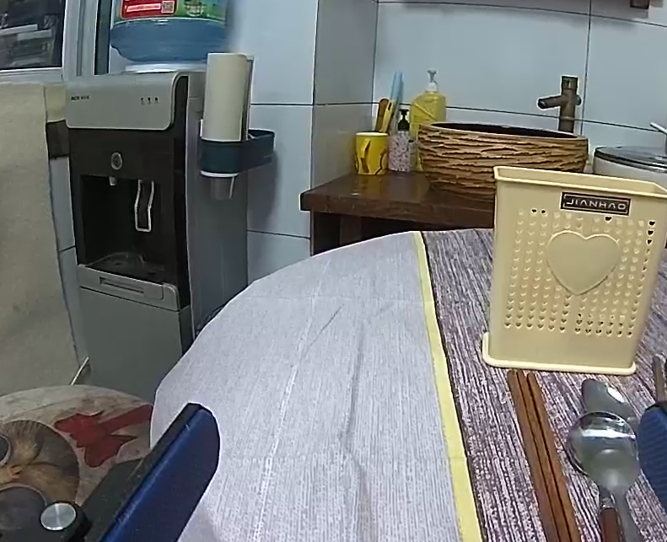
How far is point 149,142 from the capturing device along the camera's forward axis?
94.3cm

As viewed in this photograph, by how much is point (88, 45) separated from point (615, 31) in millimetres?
1362

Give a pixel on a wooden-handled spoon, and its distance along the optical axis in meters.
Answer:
(608, 495), 0.253 meters

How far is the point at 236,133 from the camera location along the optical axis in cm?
96.6

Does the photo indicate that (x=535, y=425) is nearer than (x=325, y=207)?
Yes

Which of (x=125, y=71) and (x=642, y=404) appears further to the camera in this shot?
(x=125, y=71)

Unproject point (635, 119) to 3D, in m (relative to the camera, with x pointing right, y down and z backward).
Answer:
(0.809, -0.418, -1.197)

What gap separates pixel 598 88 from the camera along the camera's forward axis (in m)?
1.211

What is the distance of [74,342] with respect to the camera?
115.4 centimetres

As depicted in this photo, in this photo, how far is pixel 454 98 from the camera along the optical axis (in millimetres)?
1366

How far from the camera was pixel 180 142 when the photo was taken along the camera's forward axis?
37.21 inches

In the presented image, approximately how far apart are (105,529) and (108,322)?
3.830 ft

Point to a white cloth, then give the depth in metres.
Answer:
(308, 384), 0.391 metres

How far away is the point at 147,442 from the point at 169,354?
0.618m

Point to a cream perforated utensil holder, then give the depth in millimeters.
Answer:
(572,277), 368 millimeters

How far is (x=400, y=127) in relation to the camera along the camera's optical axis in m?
1.344

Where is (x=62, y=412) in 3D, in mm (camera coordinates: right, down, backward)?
(-308, 156, -510)

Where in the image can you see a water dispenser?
(141, 210)

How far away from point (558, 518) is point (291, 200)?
102.0 cm

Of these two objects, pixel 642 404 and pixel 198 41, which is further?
pixel 198 41

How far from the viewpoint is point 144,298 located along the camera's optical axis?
1058 mm
